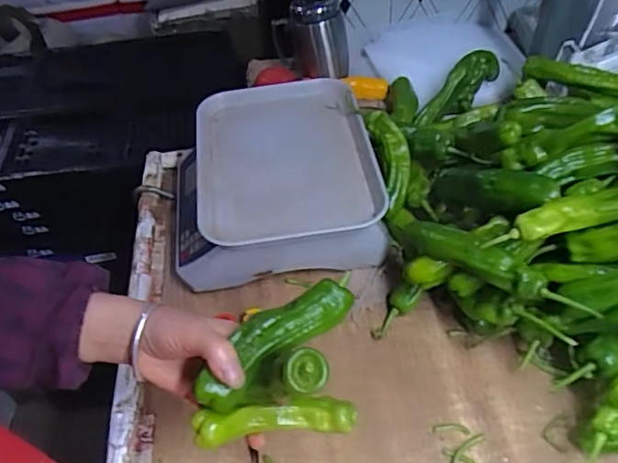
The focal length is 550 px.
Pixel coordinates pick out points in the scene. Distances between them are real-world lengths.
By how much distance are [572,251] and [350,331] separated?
0.826 feet

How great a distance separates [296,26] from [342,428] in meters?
0.681

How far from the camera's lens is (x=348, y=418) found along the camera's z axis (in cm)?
42.6

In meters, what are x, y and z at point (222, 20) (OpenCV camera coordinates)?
(-0.269, -0.651, 1.682)

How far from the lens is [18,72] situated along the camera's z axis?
1139 millimetres

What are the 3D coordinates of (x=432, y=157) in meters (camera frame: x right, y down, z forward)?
(0.160, -0.096, 0.716)

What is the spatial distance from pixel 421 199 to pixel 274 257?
0.198 meters

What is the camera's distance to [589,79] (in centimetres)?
77.4

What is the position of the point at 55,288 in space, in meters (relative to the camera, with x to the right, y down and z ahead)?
(-0.200, 0.045, 0.427)

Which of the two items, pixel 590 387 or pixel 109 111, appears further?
pixel 109 111

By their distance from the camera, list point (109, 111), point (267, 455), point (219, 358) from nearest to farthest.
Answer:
point (219, 358)
point (267, 455)
point (109, 111)

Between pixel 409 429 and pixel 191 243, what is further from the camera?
pixel 191 243

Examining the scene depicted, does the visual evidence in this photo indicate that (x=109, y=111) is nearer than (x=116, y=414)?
No

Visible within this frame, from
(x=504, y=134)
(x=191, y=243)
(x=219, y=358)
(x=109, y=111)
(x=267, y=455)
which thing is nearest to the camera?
(x=219, y=358)

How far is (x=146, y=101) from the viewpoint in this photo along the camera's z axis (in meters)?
1.010

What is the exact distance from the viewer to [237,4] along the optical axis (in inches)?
63.87

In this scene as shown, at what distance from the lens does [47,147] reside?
95.0cm

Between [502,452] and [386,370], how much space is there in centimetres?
13.8

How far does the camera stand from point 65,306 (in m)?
0.416

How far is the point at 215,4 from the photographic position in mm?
1645

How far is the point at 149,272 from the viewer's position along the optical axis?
0.701m

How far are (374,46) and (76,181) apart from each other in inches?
23.11

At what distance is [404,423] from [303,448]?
0.349 ft
